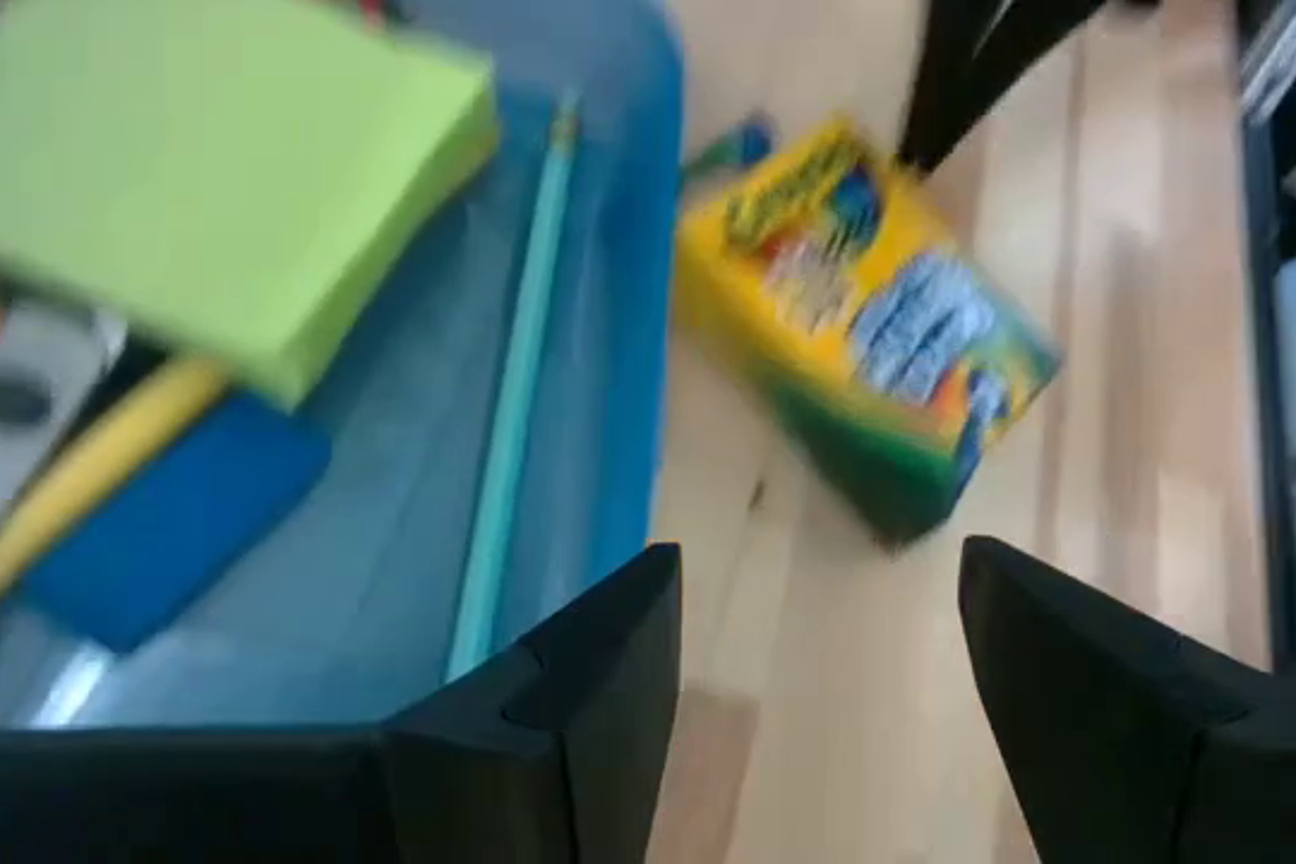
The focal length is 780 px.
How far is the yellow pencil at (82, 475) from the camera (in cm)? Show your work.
True size ≈ 1.1 cm
Opposite edges: (61, 451), (102, 498)
Size in pixels = √((102 - 61)² + (498 - 451)²) = 62 px
Depth = focal length × true size / size in pixels = 780 × 1.1 / 62 = 13.8 cm
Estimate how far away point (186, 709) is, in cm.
13.9
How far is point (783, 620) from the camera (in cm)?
19.7
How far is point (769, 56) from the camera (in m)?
0.255
